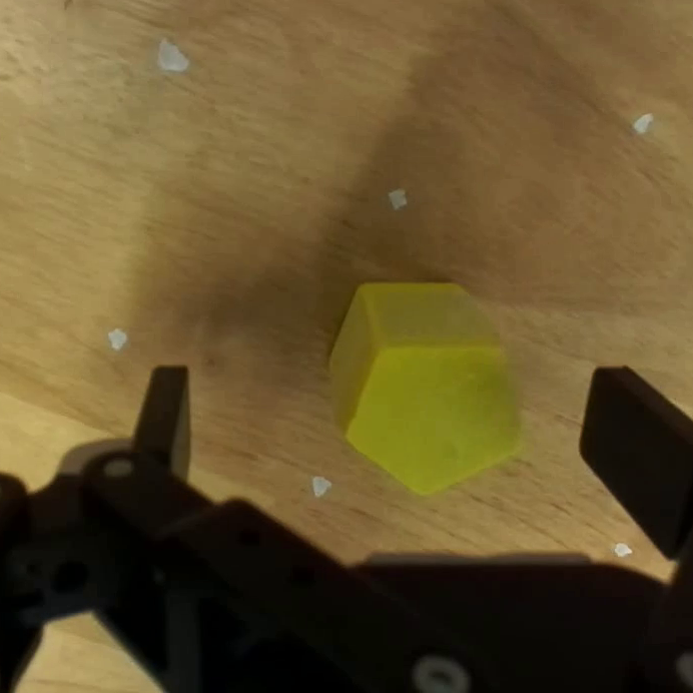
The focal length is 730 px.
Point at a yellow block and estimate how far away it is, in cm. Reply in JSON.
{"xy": [422, 389], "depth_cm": 17.1}
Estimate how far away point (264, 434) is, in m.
0.23
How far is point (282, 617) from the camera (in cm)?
7.8
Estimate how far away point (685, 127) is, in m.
0.19
